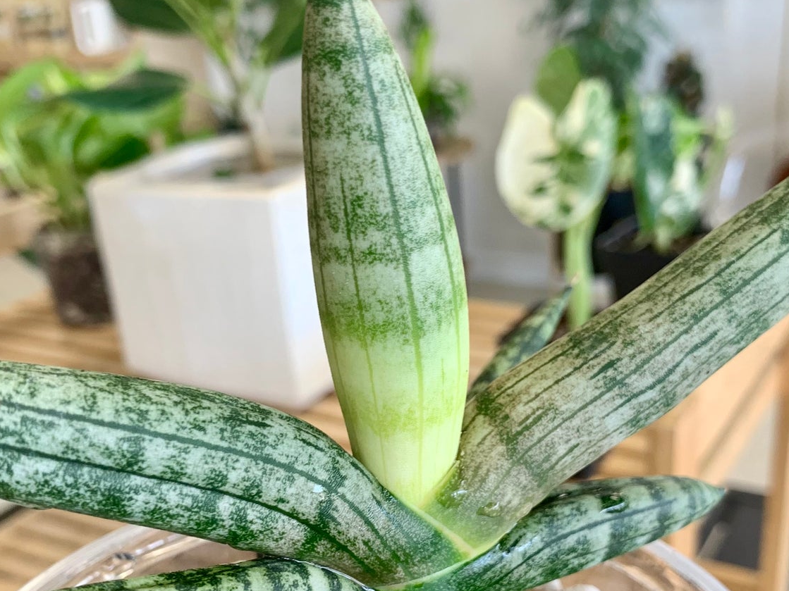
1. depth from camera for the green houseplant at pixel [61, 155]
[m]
1.299 m
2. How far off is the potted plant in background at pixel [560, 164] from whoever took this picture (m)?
1.135 m
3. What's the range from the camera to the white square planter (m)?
1.082 m
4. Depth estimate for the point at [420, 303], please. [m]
0.583 m
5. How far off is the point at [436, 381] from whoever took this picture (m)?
0.597 m
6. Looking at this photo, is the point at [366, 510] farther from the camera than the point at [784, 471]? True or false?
false
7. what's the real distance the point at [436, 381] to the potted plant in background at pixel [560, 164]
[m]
0.579 m
